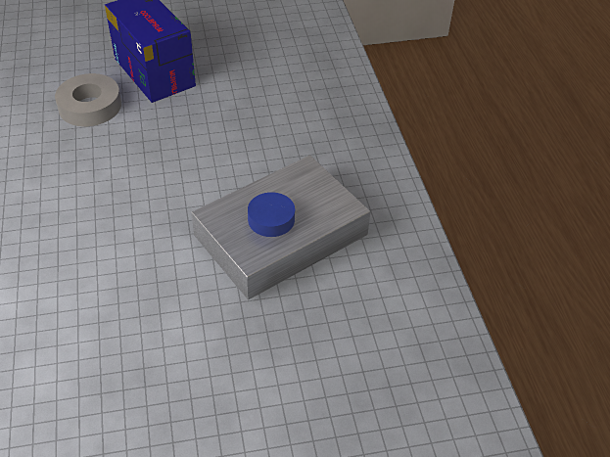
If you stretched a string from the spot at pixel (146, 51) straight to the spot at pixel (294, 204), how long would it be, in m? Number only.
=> 0.247
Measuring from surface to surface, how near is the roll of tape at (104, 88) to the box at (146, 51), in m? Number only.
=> 0.025
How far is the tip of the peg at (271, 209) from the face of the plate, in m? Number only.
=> 0.014
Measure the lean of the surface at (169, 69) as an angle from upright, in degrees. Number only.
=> 0
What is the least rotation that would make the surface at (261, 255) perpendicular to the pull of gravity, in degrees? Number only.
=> 0
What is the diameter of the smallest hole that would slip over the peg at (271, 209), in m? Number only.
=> 0.043
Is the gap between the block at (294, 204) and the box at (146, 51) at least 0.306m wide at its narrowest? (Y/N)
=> N.
